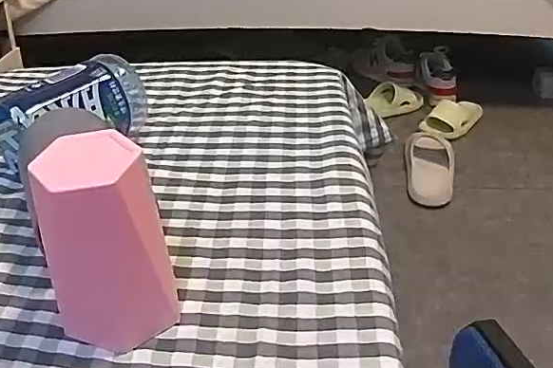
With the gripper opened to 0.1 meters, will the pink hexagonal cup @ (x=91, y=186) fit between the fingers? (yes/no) Yes.
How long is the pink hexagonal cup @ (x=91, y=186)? 0.109 meters.
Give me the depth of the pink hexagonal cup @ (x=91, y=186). 0.244 meters.
